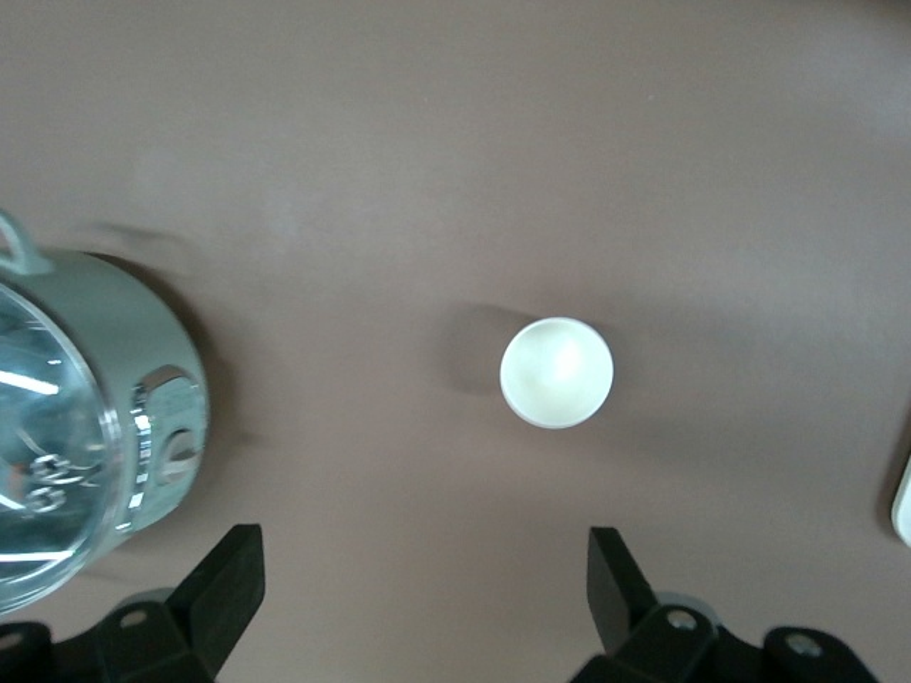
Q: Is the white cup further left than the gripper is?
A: no
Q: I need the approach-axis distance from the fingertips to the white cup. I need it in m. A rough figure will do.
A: ~0.25 metres
